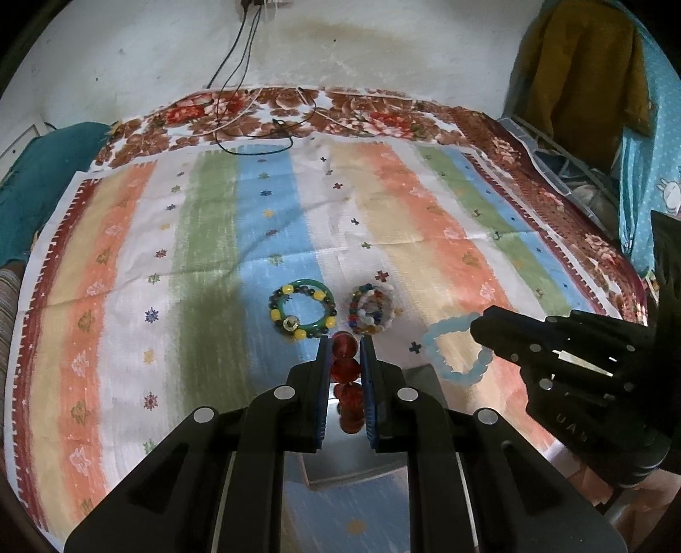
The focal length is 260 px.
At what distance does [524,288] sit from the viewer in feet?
1.40

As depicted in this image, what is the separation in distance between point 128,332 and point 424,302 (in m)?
0.42

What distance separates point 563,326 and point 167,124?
0.97m

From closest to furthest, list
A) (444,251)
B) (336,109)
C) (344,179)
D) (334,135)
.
(444,251) < (344,179) < (334,135) < (336,109)

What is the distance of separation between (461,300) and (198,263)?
40.2 cm

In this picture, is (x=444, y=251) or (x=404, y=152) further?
(x=404, y=152)

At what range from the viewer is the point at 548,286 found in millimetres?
444

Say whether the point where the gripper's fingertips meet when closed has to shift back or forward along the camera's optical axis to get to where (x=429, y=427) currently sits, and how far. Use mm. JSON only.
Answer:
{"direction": "back", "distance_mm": 69}

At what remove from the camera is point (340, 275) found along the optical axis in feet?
1.21

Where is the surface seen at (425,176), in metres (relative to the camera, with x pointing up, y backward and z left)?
(0.266, -0.607, -0.205)

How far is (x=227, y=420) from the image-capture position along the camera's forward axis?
66mm

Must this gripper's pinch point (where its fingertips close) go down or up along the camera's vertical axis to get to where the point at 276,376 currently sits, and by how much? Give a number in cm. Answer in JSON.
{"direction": "down", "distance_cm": 7.2}

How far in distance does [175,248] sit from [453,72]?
3.886ft

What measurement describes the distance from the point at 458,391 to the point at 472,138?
38.12 inches

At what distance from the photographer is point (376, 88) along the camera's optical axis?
0.81 meters

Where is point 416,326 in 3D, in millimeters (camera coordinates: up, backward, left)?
(-60, -337, -95)

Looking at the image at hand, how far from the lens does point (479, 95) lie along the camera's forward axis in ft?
2.87

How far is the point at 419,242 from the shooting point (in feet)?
1.44

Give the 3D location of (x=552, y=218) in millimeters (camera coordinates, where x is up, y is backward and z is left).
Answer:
(209, -658, -695)

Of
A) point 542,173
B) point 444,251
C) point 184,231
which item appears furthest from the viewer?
point 542,173

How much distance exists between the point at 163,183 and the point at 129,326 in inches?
13.36

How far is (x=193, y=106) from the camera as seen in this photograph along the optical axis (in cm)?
61.6

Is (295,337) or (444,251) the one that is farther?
(444,251)

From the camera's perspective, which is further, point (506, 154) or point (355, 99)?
point (506, 154)

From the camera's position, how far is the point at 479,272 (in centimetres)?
42.8

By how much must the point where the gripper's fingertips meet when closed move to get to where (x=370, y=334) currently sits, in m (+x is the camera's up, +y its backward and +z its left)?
(-0.032, -0.191, -0.032)

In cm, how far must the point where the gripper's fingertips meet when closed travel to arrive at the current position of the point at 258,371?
18.1
